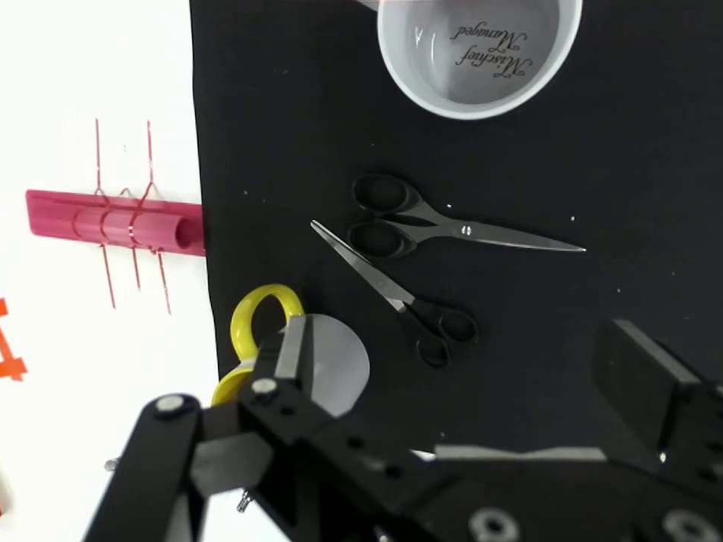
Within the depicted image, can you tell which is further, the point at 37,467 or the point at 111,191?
the point at 37,467

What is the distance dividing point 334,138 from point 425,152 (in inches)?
2.61

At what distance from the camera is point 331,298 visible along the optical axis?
41.8 centimetres

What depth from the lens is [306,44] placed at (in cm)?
37.9

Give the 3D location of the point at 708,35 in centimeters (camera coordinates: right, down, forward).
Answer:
(19.0, -12.9, 30.2)

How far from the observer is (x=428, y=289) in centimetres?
39.2

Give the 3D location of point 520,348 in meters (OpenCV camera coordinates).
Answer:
(0.110, 0.054, 0.382)

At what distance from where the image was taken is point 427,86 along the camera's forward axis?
30.9 cm

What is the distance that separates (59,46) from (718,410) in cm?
51.9

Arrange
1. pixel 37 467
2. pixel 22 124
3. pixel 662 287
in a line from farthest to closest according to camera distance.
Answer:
1. pixel 37 467
2. pixel 22 124
3. pixel 662 287

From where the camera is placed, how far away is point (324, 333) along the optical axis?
39.7 centimetres

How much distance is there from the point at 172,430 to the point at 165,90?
0.385 meters

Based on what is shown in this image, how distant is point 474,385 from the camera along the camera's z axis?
399mm

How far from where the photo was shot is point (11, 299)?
1.794ft

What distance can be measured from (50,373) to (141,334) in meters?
0.134

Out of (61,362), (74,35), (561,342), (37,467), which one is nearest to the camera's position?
(561,342)

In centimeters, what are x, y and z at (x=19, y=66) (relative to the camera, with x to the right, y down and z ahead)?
(-29.7, -17.7, 47.6)

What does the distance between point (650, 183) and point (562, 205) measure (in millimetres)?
50

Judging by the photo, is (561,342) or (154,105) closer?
(561,342)

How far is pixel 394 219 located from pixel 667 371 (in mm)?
269

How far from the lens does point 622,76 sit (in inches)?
12.63

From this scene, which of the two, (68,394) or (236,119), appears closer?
(236,119)

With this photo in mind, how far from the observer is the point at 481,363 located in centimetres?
39.3
